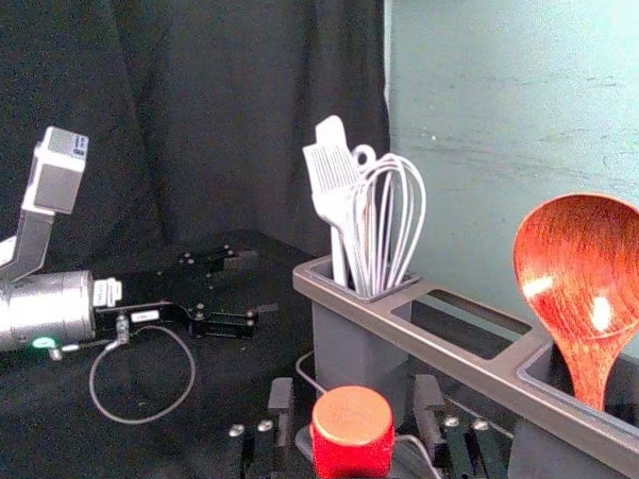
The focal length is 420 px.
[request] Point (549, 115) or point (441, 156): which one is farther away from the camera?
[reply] Point (441, 156).
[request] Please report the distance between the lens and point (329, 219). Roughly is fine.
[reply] 27 cm.
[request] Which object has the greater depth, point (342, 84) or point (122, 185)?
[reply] Point (342, 84).
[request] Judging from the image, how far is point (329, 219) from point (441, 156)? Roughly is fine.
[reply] 63 cm.
